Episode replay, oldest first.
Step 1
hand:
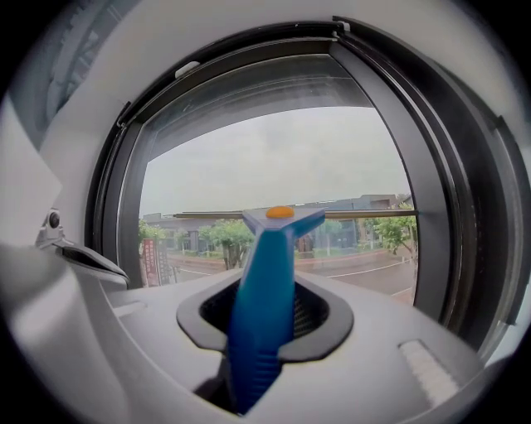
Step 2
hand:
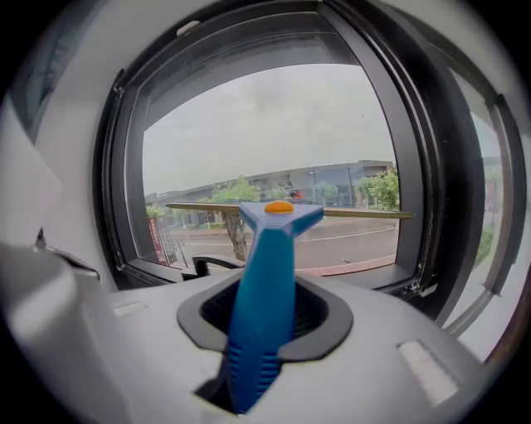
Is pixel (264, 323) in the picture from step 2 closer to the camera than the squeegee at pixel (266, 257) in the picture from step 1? yes
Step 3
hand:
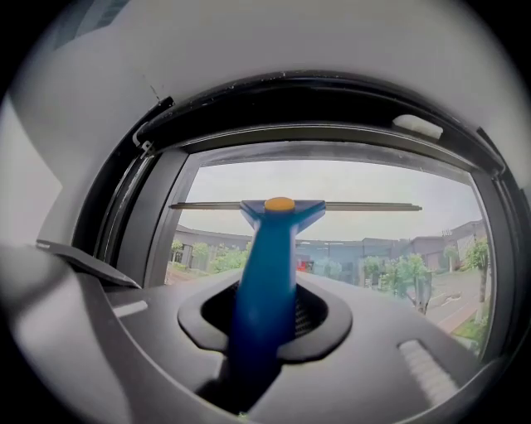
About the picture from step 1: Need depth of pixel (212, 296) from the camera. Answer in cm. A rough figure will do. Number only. 6
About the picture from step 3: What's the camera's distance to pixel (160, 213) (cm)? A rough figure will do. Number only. 18
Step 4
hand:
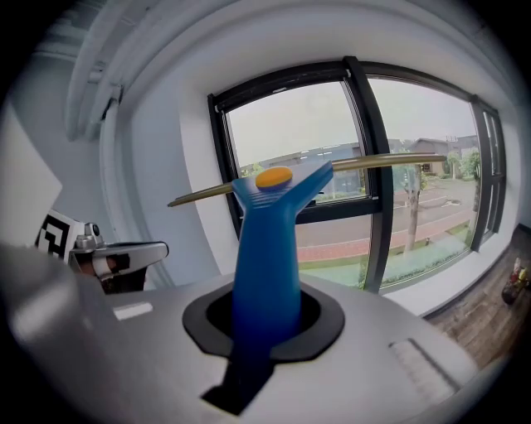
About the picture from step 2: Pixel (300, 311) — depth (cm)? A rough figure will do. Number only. 7
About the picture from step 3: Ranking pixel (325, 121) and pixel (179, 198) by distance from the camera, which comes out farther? pixel (179, 198)
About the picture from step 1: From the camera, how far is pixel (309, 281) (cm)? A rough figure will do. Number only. 7
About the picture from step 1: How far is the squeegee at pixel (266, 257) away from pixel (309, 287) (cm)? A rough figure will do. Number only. 3
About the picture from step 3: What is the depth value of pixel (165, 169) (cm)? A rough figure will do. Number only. 18
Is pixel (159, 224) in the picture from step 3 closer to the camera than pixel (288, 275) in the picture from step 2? no
